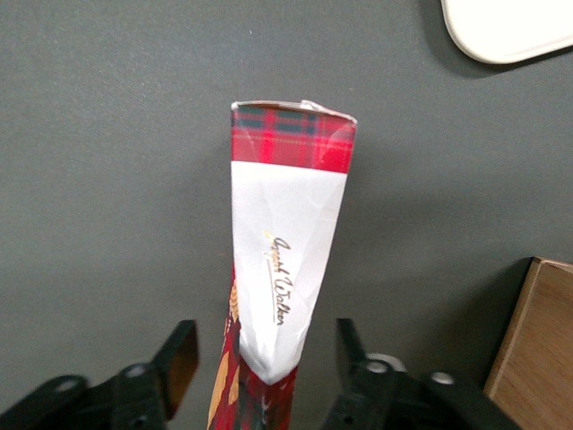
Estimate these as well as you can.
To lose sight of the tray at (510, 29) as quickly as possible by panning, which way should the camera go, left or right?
left
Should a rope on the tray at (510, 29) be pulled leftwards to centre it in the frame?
yes
